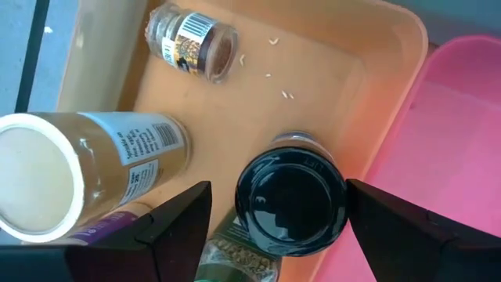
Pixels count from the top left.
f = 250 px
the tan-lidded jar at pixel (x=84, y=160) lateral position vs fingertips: 8.1 cm left
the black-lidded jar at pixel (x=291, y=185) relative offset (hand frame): 0.4 cm right, then 1.1 cm up, then 1.8 cm back
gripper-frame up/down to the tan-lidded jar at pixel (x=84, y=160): 1.2 cm up
